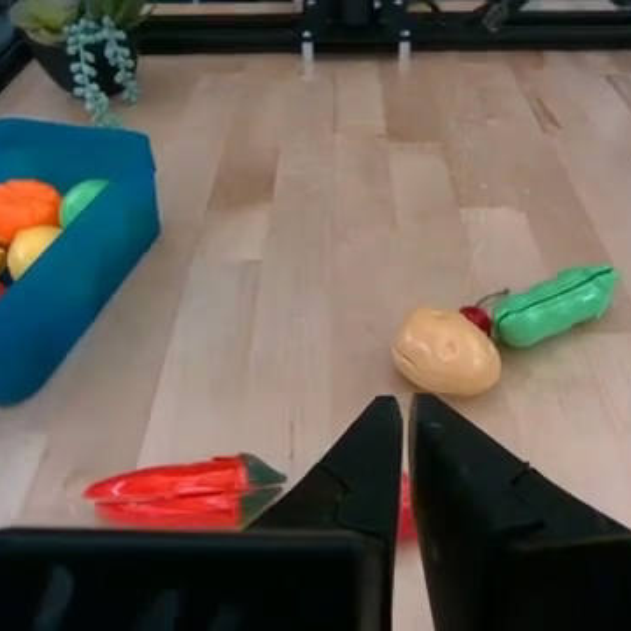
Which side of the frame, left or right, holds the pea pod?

Right

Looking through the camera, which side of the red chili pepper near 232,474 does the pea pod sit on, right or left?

Right

